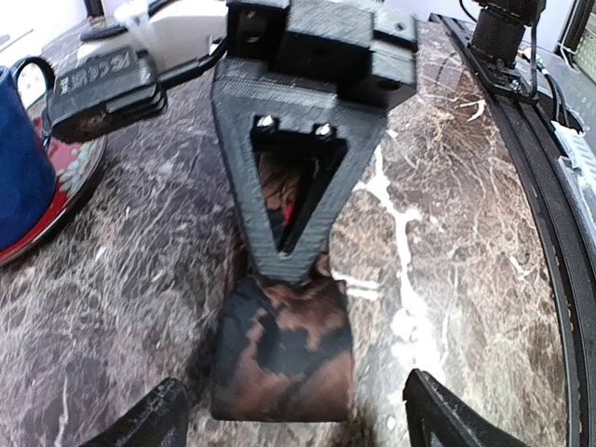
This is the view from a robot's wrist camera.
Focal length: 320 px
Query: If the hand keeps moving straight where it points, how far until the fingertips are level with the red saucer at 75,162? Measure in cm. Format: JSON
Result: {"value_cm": 12.7}
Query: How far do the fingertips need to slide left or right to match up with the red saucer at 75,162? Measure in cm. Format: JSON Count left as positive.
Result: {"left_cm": 15.5}
